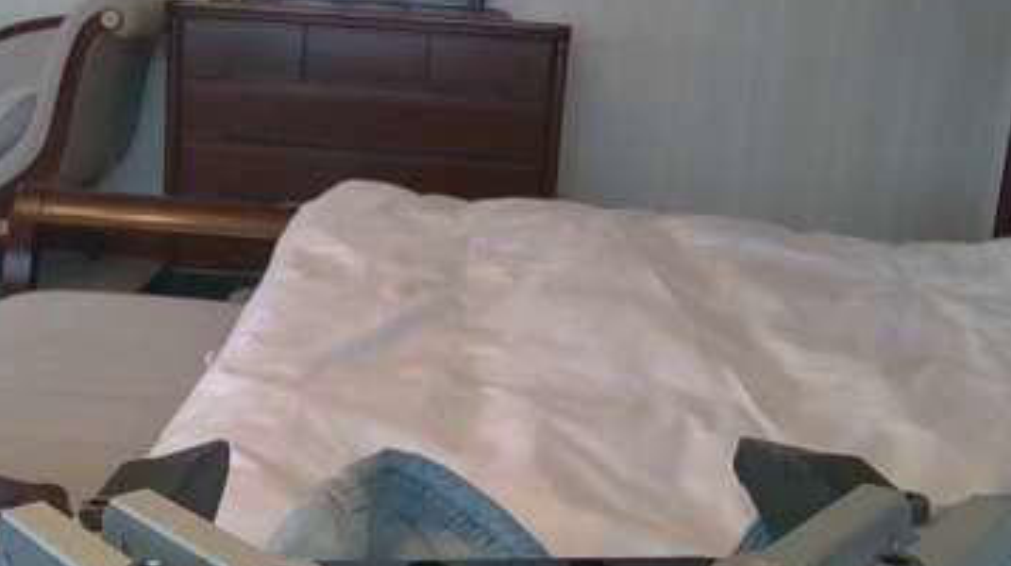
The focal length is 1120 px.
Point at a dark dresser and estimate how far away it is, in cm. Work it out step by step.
Pixel: (298, 94)
Opposite edges: (168, 100), (562, 100)
Apparent span = 562 - 168 = 394 px
Real span ≈ 113.9 cm
Distance from the camera = focal length × real span / apparent span = 1120 × 113.9 / 394 = 323.8 cm
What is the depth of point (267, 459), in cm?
73.6
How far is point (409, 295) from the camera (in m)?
1.184
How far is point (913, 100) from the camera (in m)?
3.749
